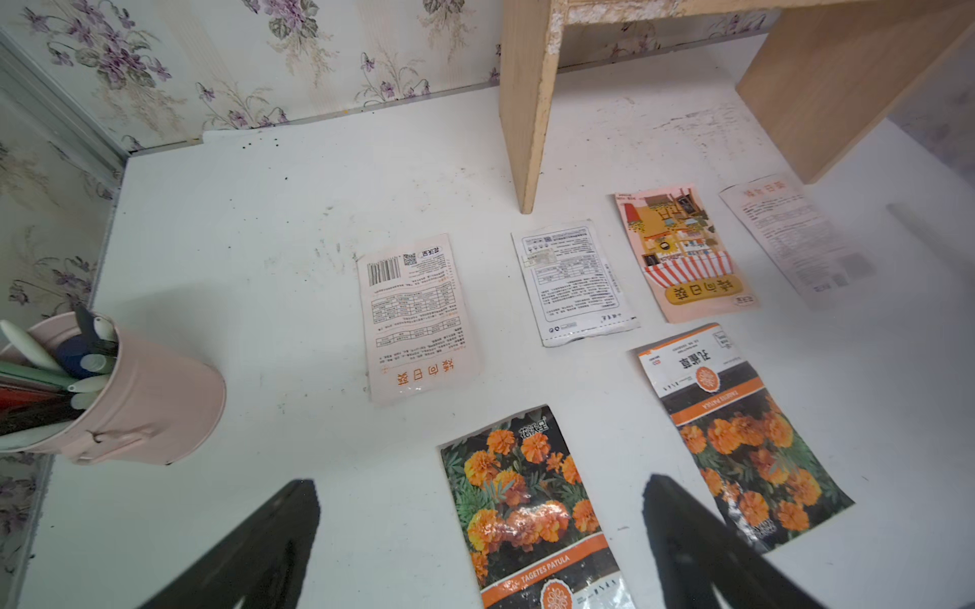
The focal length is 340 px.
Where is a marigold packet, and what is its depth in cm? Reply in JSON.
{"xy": [543, 561], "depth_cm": 28.0}
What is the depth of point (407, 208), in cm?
44.7
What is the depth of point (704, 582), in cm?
7.7
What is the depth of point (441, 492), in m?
0.303
